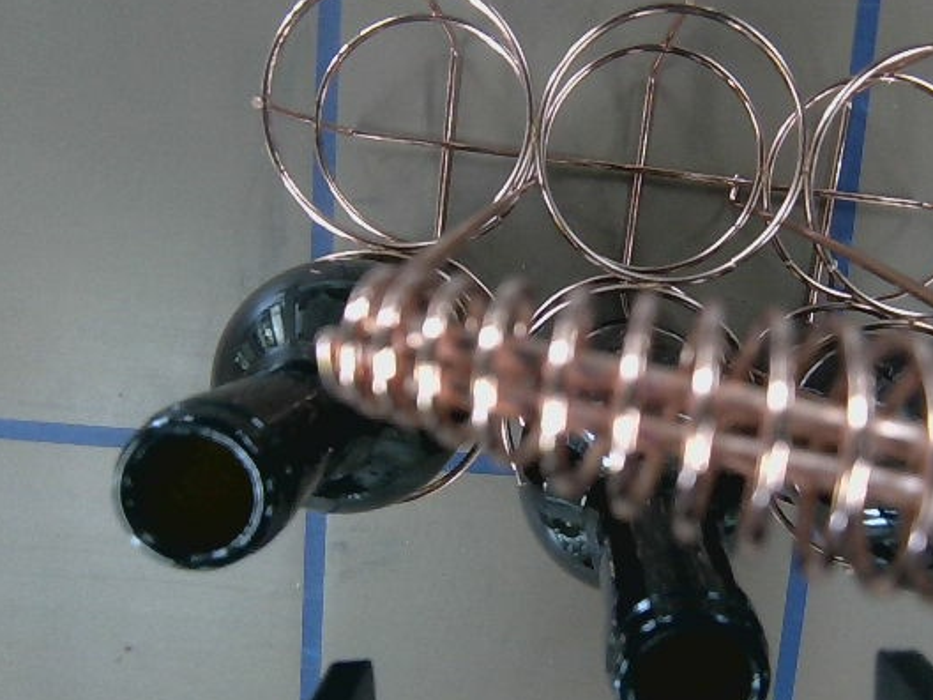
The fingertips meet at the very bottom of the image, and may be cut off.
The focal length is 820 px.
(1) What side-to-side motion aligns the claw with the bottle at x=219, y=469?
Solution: 6.7 centimetres to the left
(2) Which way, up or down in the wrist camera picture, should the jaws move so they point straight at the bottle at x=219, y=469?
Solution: up
